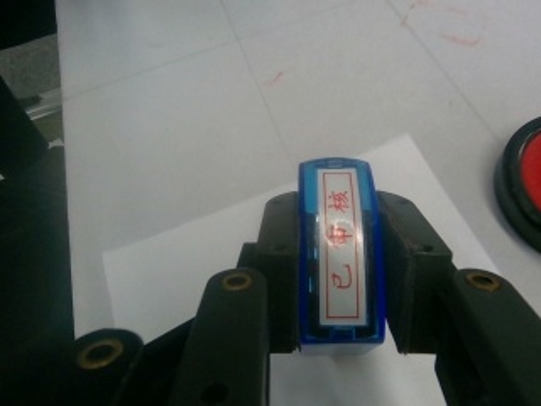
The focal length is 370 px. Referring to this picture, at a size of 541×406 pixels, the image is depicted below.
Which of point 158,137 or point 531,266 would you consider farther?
point 158,137

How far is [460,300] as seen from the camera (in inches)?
2.42

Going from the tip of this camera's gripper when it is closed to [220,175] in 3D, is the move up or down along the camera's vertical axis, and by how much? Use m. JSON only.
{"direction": "up", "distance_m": 0.020}

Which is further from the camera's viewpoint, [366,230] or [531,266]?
[531,266]

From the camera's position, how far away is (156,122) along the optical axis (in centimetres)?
20.0

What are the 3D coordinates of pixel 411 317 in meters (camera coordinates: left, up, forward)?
(-0.029, -0.023, 0.073)

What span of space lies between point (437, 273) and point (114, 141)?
17.9cm

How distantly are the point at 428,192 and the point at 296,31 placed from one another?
0.12 metres

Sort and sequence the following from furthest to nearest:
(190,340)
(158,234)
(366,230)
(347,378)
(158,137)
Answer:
1. (158,137)
2. (158,234)
3. (347,378)
4. (366,230)
5. (190,340)

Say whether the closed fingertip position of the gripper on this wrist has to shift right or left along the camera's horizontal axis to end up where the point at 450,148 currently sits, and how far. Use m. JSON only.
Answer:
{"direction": "right", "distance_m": 0.063}

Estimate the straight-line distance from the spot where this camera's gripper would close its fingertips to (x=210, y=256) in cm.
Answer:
6.8

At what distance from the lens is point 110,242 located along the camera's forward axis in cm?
17.2

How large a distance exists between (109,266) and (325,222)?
0.12 metres

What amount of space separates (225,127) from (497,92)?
0.14 meters

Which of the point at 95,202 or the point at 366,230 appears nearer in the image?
the point at 366,230

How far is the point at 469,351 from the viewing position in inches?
2.20

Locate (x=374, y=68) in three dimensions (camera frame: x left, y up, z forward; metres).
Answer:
(-0.056, 0.072, 0.191)

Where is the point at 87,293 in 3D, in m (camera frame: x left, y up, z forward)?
(0.077, -0.038, 0.163)

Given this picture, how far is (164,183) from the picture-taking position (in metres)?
0.18

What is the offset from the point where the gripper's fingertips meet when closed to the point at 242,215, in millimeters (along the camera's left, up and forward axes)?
(31, 1, 54)

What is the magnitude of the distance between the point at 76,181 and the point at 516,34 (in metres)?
0.24

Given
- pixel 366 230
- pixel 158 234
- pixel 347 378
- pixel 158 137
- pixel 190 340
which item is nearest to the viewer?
pixel 190 340

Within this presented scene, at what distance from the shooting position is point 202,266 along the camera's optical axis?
15.8cm

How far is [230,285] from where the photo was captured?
0.231 feet

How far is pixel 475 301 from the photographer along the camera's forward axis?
0.197 ft

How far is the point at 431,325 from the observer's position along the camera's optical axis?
7.2 cm

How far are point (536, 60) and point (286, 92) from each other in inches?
5.10
